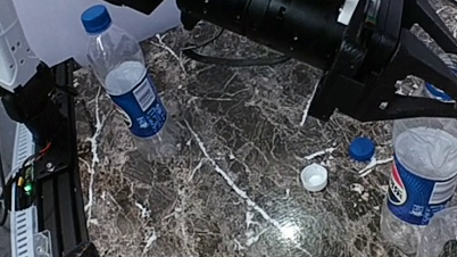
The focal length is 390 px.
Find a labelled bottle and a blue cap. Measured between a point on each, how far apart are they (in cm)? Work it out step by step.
Labelled bottle: at (114, 54), depth ~ 39.3 cm
Blue cap: at (97, 18), depth ~ 36.9 cm
Gap in the image plane ~ 3.7 cm
Depth gap = 39.3 - 36.9 = 2.4 cm
Straight-line distance = sqrt(gap in the image plane**2 + depth gap**2) = sqrt(3.7**2 + 2.4**2) = 4.4 cm
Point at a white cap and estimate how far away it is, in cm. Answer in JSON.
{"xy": [314, 177], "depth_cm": 44.9}
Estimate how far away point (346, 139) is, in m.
0.491
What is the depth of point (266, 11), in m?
0.220
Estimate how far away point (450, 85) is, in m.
0.209
